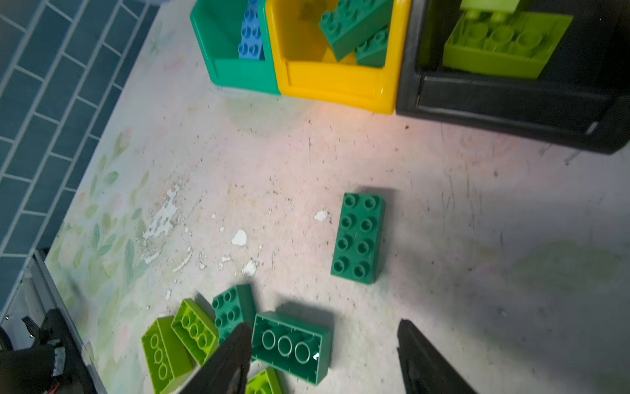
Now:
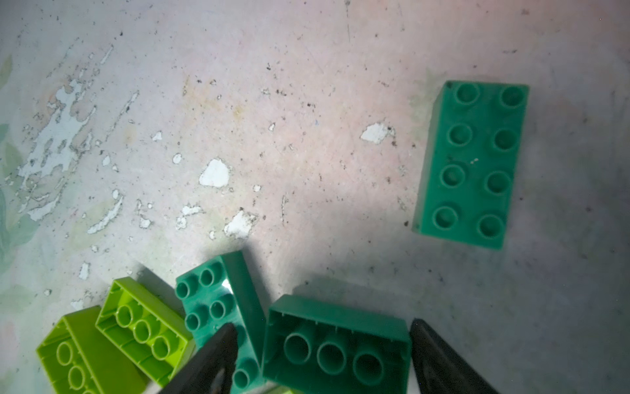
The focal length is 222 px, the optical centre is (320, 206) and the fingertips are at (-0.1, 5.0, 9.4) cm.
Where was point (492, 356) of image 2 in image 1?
[381, 356]
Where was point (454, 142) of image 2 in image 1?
[343, 225]
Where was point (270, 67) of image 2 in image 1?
[271, 178]
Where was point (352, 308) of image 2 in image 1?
[304, 320]
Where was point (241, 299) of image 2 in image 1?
[244, 311]
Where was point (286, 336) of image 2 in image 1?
[264, 332]
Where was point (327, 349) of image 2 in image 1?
[283, 340]
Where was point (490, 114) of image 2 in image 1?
[360, 211]
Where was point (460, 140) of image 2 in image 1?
[347, 225]
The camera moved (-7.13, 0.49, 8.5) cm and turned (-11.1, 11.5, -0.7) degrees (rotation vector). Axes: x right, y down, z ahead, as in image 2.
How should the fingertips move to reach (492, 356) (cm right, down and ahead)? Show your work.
In image 1: (381, 356)
Lens distortion: small
Corrected for the turn = (381, 356) rotated by (11.1, -11.5, 0.7) degrees = (330, 297)
Shift in x = 330 - 492 = -162 px
Pixels from centre = 330 - 320 = 10 px
Depth = (focal length * move right - pixels from centre * move ahead) / shift = (222 * (-7.13) - 10 * 8.5) / (-162) = (-1582.86 - 85) / (-162) = -1667.86 / (-162) = 10.3 cm
Right of the camera ≈ 8.0 cm
Down from the camera ≈ 6.6 cm
From the fingertips = (right, down, depth) - fingertips = (8.0, 6.6, 10.3) - (-0.1, 5.0, 9.4) = (8.1, 1.6, 0.9) cm
Would the fingertips close on that exact spot? no
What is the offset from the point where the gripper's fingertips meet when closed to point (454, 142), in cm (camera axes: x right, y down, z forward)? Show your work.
In image 1: (343, 225)
Lens distortion: small
Corrected for the turn = (343, 225) rotated by (11.1, -11.5, 0.7) degrees = (298, 182)
Shift in x = 298 - 454 = -156 px
Pixels from centre = 298 - 320 = -22 px
Depth = (focal length * move right - pixels from centre * move ahead) / shift = (222 * (-7.13) - (-22) * 8.5) / (-156) = (-1582.86 - (-187)) / (-156) = -1395.86 / (-156) = 8.9 cm
Right of the camera ≈ 5.4 cm
Down from the camera ≈ -2.4 cm
From the fingertips = (right, down, depth) - fingertips = (5.4, -2.4, 8.9) - (-0.1, 5.0, 9.4) = (5.5, -7.4, -0.5) cm
Would the fingertips close on that exact spot? no
